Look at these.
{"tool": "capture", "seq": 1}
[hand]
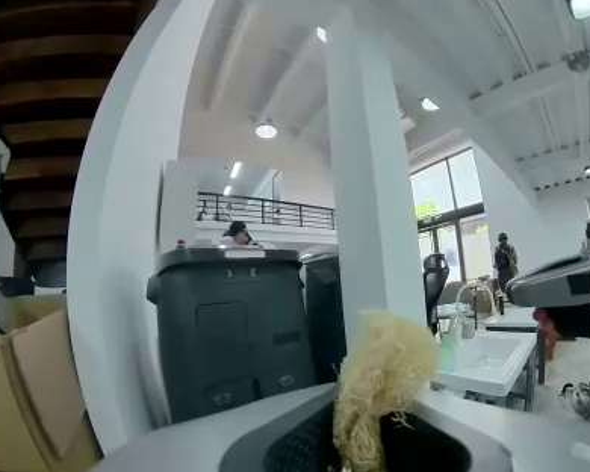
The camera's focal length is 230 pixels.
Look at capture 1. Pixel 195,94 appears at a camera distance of 4.01 m.
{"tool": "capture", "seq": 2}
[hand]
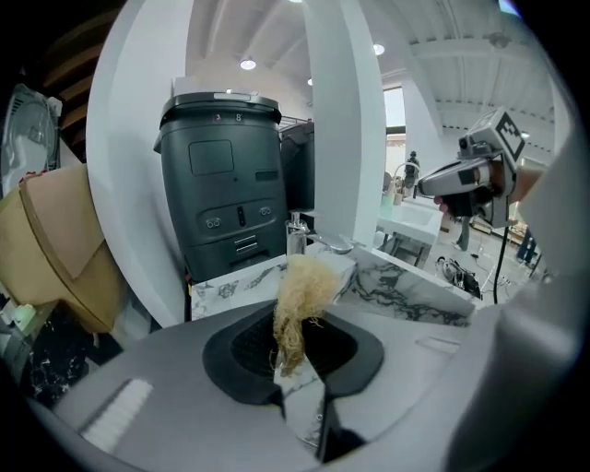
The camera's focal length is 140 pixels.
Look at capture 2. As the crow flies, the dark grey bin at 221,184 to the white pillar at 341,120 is 0.51 m.
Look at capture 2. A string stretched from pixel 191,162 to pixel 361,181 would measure 0.60 m.
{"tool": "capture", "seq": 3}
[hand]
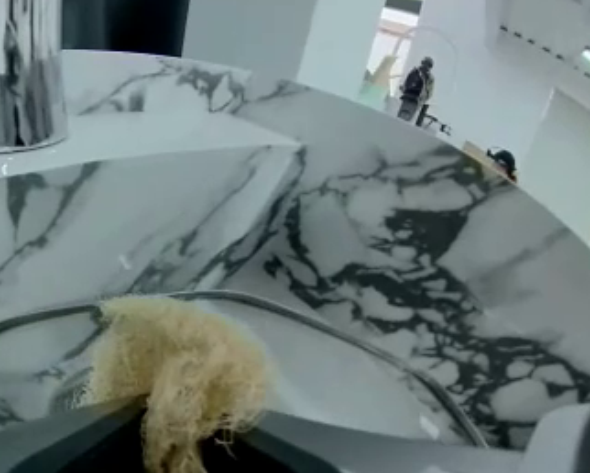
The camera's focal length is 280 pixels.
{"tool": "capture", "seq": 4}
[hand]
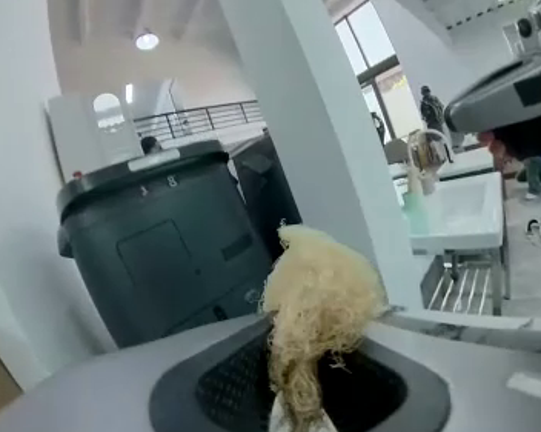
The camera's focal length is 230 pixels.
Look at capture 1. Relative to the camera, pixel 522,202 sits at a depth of 3.44 m.
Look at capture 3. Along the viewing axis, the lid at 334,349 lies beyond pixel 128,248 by 0.11 m.
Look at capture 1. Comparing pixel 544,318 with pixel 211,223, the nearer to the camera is pixel 544,318.
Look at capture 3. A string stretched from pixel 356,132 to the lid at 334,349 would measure 0.17 m.
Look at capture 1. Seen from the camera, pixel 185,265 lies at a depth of 0.71 m.
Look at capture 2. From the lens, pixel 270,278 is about 0.32 m away.
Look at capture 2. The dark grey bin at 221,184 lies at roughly 0.48 m from the camera.
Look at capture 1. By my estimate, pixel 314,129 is 5.63 m from the camera.
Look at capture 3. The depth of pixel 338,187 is 0.23 m.
